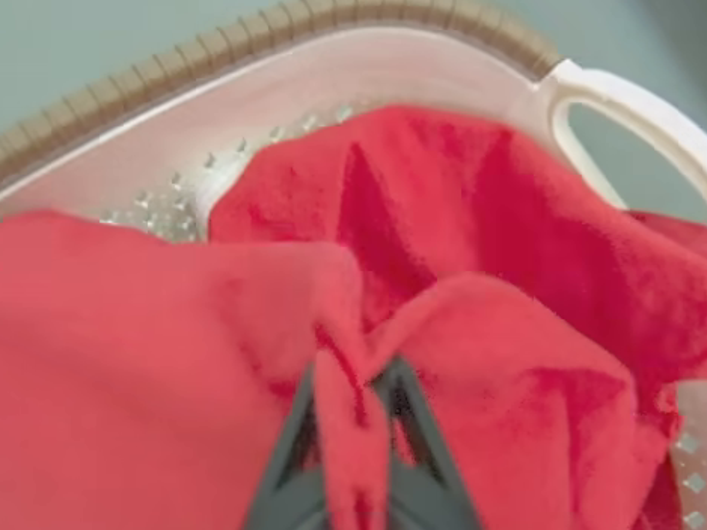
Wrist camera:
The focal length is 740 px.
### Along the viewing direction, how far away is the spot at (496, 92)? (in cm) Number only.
22.0

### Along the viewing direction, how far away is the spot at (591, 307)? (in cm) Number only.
19.0

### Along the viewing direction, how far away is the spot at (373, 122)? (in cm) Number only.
21.0

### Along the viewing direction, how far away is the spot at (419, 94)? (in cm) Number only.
22.6

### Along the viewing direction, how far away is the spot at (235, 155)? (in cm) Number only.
22.3

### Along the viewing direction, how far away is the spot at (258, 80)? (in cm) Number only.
20.4

